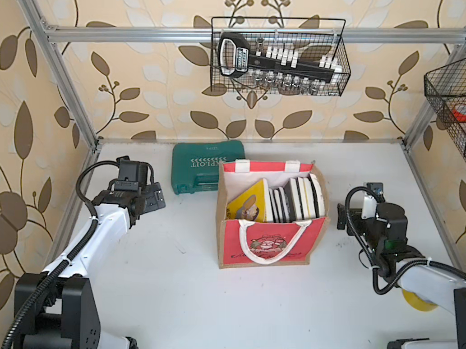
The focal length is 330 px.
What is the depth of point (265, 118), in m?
1.181
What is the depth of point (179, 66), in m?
1.017
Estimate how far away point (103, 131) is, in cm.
122.9
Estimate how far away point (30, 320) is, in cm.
43.0
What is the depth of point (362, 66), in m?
1.024
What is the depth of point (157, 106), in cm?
114.6
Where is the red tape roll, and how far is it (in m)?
(462, 112), 0.818 m
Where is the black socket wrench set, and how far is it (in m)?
(273, 69), 0.866 m
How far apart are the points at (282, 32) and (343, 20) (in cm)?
16.1
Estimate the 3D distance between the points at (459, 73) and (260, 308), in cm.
86.1
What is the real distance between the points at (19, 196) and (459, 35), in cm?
126.1
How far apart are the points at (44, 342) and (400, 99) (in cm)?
115.0
